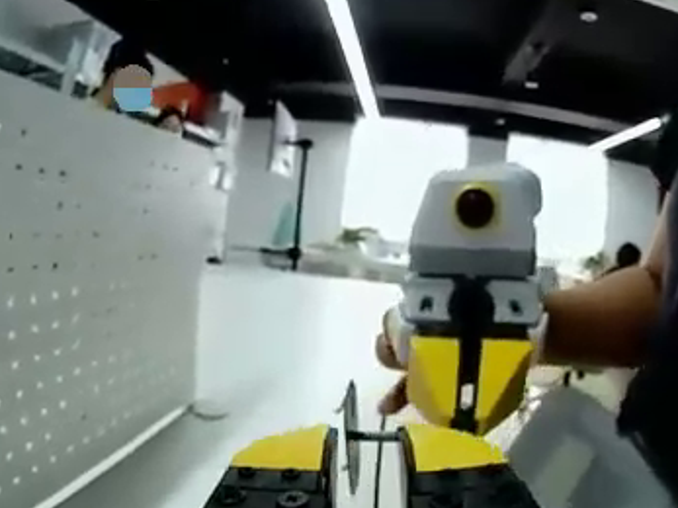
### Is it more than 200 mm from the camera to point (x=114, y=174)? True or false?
True

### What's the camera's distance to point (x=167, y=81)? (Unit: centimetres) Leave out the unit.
396

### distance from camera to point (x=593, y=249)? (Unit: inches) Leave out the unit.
195

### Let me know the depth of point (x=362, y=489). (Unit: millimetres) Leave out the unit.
414

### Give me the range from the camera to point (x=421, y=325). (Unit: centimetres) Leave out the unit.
19

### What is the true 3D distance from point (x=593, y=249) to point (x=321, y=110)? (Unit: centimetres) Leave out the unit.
428

